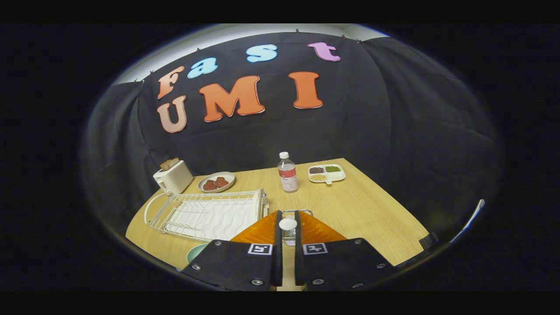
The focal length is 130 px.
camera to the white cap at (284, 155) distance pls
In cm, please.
The camera is separated from the white cap at (284, 155) by 43.2 cm.
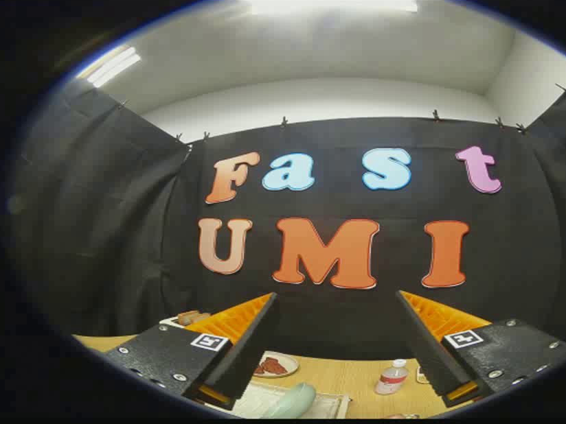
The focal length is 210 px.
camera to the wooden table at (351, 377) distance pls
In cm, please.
The camera is separated from the wooden table at (351, 377) by 44.3 cm.
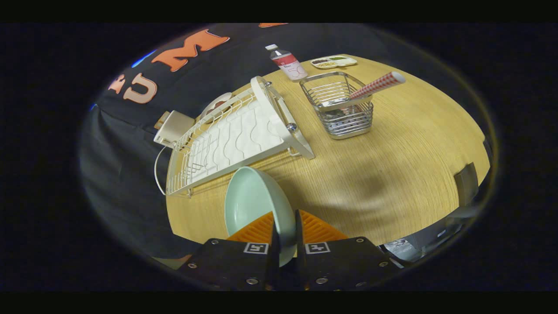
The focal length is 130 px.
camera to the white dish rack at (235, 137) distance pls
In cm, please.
The camera is separated from the white dish rack at (235, 137) by 34.7 cm.
